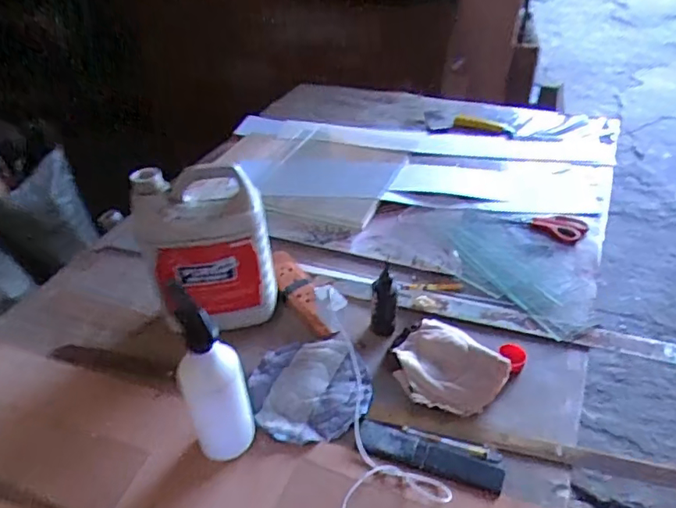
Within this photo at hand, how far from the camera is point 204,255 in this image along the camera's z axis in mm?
769

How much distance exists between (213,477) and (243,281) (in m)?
0.272

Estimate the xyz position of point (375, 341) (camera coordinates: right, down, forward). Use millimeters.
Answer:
(56, 132, 819)

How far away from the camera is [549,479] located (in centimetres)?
65.1

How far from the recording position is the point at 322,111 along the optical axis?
6.052 ft

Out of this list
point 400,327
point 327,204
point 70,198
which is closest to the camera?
point 400,327

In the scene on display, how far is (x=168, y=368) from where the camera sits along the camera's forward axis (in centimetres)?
80.0

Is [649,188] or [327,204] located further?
[649,188]

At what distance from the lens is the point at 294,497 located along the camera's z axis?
0.644 m

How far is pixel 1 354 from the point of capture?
831 millimetres

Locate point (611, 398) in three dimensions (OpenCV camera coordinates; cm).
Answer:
(82.9, 43.9, 164.7)

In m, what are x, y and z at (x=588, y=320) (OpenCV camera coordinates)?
(0.392, 0.105, 0.852)

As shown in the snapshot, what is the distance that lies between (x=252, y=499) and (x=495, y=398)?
0.339 m

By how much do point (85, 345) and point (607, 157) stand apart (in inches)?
45.57

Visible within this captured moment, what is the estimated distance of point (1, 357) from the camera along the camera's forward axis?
32.56 inches

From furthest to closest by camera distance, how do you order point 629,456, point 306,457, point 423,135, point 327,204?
point 629,456 → point 423,135 → point 327,204 → point 306,457

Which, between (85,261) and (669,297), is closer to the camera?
(85,261)

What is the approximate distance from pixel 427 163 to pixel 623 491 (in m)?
1.022

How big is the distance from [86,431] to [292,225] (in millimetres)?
512

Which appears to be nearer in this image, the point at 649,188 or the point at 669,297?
the point at 669,297

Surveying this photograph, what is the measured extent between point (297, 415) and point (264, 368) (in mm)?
100

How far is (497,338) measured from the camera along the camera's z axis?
2.677ft

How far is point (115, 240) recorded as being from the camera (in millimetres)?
1051
